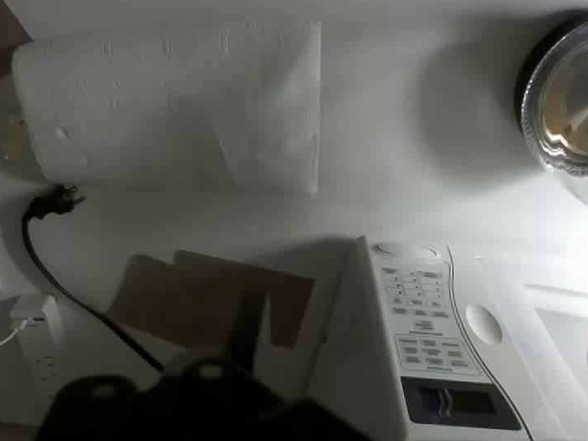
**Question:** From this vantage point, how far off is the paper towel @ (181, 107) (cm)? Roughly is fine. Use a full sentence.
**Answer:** The camera is separated from the paper towel @ (181, 107) by 58 cm.

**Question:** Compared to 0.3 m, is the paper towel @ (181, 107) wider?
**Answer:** Nope

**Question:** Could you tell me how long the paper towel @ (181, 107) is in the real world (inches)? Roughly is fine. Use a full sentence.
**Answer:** Physically, the paper towel @ (181, 107) is about 11 in in length.

